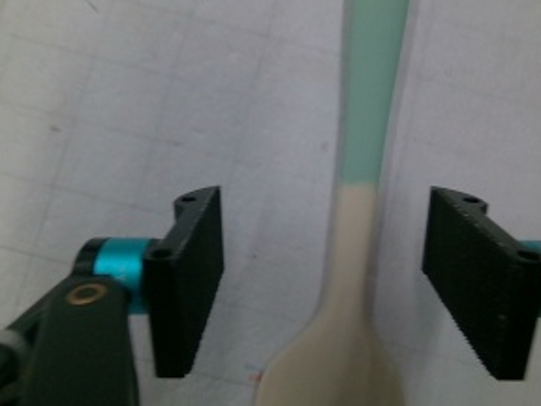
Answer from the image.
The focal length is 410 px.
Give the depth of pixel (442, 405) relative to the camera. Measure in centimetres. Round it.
The distance from the camera to pixel (442, 405) is 11cm.
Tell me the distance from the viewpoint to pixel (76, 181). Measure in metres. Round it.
The distance from the camera to pixel (76, 181) is 0.11m.
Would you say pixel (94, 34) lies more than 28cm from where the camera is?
No.
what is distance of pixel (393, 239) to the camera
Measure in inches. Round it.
From where the picture was taken, pixel (393, 239) is about 5in away.
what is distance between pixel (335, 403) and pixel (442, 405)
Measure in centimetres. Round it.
The segment joining pixel (335, 403) and pixel (442, 405) has a length of 4cm.
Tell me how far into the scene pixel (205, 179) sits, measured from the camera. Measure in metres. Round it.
Pixel (205, 179) has a depth from the camera of 0.12m.
